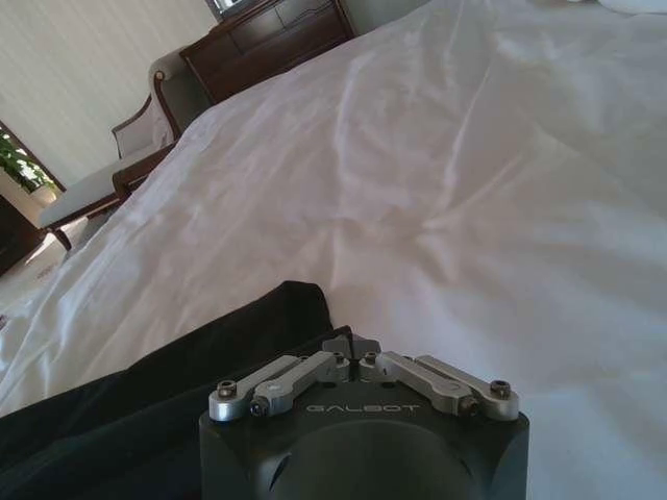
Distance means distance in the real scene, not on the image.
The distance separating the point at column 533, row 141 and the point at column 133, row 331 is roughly 48 cm.
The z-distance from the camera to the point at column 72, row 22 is 319 cm.
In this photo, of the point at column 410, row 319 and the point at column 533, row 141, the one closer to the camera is the point at column 410, row 319.
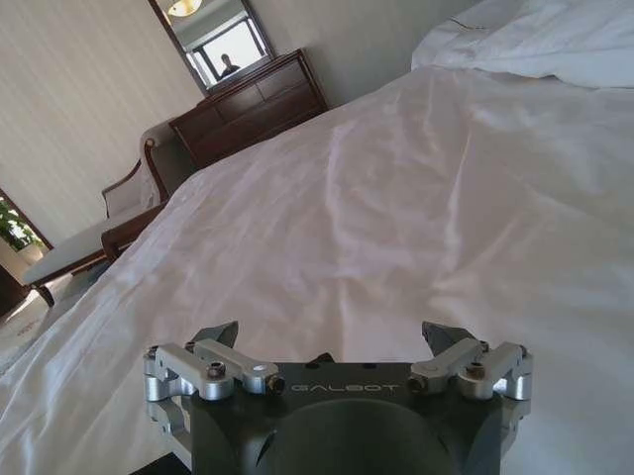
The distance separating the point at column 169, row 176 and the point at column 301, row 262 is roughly 280 cm.
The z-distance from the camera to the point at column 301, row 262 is 52 cm.
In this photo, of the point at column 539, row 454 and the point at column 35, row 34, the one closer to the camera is the point at column 539, row 454.
